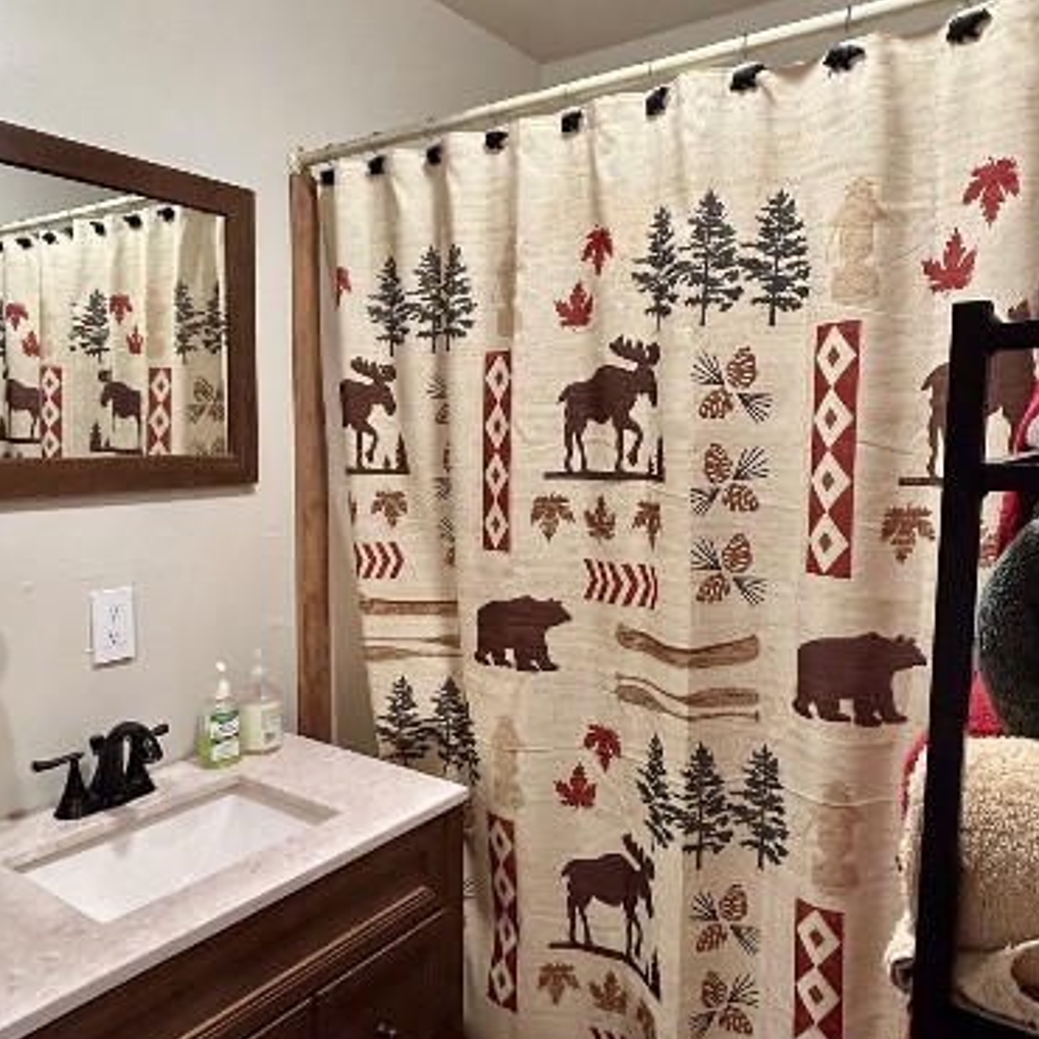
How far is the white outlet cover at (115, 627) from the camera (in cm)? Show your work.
Opposite edges: (112, 587), (113, 667)
Actual size ≈ 13.4 cm
Apparent size = √((113 − 112)² + (667 − 587)²) = 80 px
Focal length ≈ 830 px
Distance from the camera = focal length × actual size ÷ apparent size = 830 × 13.4 ÷ 80 = 139.0 cm
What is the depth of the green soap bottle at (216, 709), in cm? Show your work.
Opposite edges: (219, 662), (219, 769)
Actual size ≈ 19.0 cm
Apparent size = 769 − 662 = 107 px
Distance from the camera = focal length × actual size ÷ apparent size = 830 × 19.0 ÷ 107 = 147.4 cm
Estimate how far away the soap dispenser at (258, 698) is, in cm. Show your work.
Opposite edges: (260, 653), (260, 755)
Actual size ≈ 18.7 cm
Apparent size = 755 − 653 = 102 px
Distance from the camera = focal length × actual size ÷ apparent size = 830 × 18.7 ÷ 102 = 152.2 cm
